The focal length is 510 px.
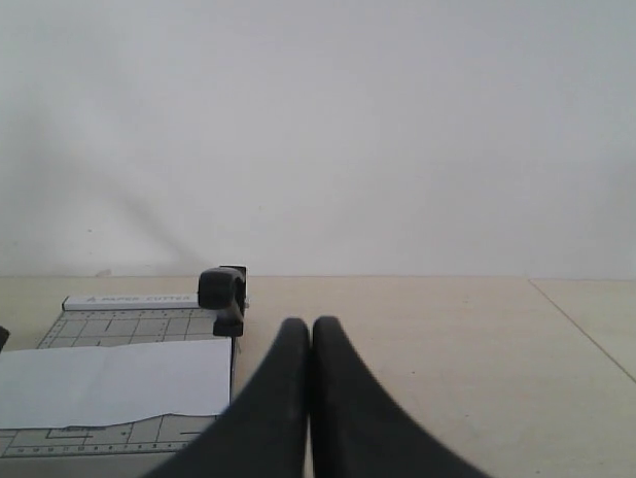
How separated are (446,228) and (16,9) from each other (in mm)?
581

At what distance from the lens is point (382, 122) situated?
24.76 inches

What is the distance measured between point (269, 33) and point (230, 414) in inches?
22.25

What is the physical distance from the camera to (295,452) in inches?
2.72

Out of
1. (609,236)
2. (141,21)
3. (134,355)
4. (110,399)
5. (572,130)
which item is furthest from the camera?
(609,236)

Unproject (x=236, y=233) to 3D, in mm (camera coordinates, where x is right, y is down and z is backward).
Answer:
(-111, -8, -687)

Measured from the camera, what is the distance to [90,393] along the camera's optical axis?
1.401ft

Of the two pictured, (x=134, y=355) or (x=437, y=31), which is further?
(x=437, y=31)

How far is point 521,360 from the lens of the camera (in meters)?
0.56

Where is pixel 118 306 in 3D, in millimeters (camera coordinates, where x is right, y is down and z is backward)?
(-213, 72, -549)

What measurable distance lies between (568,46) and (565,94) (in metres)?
0.06

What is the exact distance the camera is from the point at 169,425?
1.294 ft

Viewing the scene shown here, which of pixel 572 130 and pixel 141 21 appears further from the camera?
pixel 572 130

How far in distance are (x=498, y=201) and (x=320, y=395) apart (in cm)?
64.3

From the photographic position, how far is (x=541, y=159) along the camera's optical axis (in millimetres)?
659

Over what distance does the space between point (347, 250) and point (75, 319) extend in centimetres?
34.6

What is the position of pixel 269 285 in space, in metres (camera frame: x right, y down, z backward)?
(-0.066, 0.063, -0.692)

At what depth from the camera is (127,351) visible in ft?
1.58

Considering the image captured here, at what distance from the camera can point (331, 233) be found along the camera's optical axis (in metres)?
0.69

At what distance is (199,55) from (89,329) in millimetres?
324

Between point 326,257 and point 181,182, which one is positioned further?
point 326,257

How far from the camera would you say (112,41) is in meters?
0.57

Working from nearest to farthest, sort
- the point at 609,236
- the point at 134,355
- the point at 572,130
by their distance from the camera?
1. the point at 134,355
2. the point at 572,130
3. the point at 609,236
